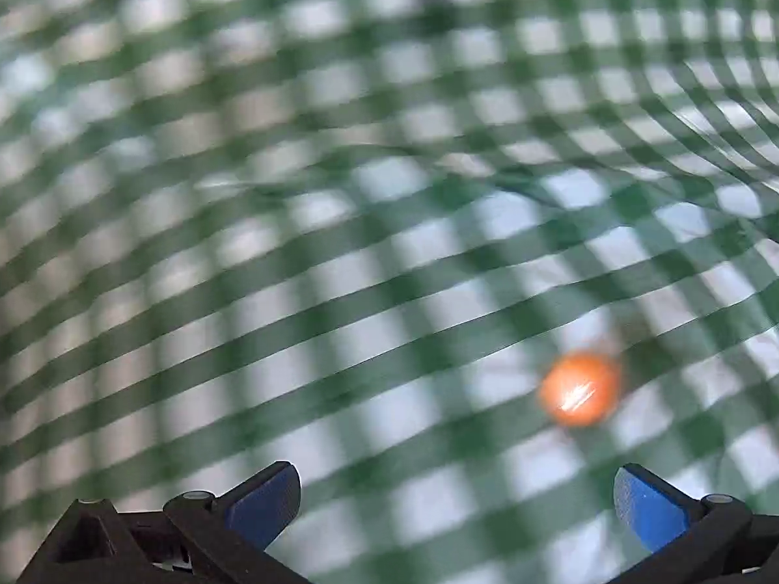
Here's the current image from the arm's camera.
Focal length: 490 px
(1) Would the blurred orange fruit go between two walls 27mm apart? Answer yes or no.
Solution: no
